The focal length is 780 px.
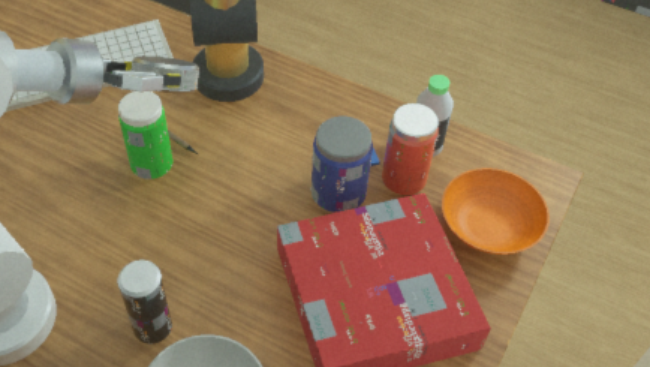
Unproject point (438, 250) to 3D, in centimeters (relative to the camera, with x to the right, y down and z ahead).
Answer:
(15.3, 9.2, 107.3)

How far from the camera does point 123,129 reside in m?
1.123

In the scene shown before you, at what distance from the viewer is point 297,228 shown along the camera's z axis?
108.5 cm

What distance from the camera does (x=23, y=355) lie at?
1.003m

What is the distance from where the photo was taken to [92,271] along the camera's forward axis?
1.097 m

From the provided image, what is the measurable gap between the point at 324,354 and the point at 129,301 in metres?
0.250

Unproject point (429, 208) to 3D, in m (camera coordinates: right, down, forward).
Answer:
(0.147, 0.036, 1.116)

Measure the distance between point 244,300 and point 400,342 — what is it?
0.231 m

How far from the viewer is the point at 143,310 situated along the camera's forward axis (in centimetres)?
95.7

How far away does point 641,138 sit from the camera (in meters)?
2.568

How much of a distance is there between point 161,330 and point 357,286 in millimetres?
265

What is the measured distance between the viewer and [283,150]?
1.254 metres

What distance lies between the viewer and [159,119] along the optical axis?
1123mm

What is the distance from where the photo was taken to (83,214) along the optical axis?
3.799 ft

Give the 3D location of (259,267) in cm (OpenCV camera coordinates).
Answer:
(-9.5, 12.1, 111.6)
